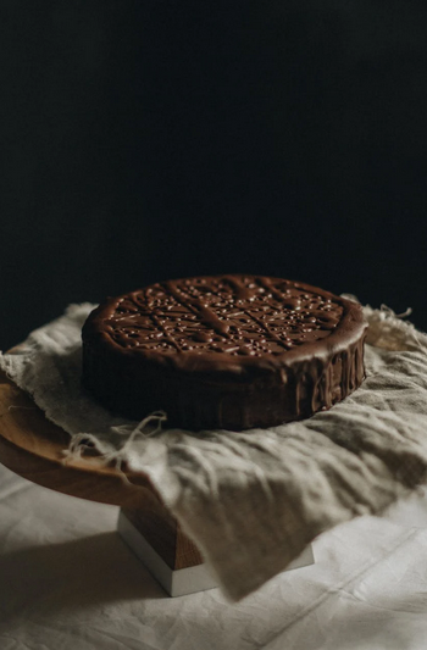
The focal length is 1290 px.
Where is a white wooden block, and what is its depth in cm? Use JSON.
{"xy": [183, 575], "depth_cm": 92.4}
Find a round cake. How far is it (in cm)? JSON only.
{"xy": [223, 350], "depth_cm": 88.3}
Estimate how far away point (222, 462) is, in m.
0.825
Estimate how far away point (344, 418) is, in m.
0.874
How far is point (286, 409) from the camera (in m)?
0.879
